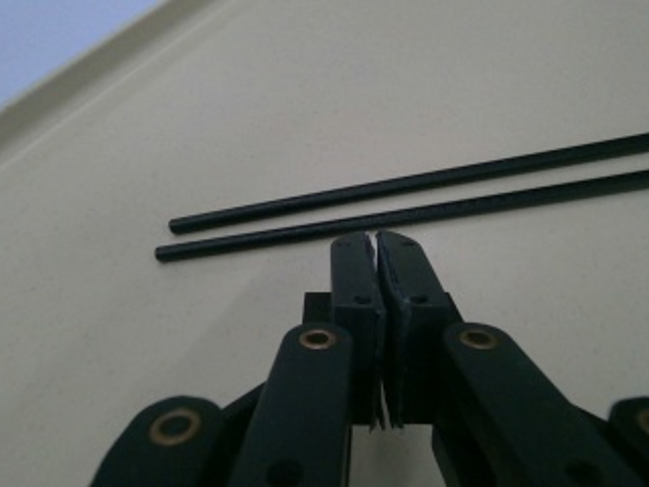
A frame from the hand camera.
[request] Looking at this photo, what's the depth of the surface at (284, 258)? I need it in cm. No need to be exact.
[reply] 13 centimeters or so.
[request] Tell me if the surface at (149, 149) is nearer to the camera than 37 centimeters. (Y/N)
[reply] Y.
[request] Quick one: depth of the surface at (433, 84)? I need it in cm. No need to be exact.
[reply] 17 centimeters or so.
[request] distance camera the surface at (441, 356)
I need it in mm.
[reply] Looks like 67 millimeters.
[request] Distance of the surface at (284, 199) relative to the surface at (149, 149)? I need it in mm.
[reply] It comes to 54 millimeters.
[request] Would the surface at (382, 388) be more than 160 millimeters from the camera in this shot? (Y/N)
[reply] N.
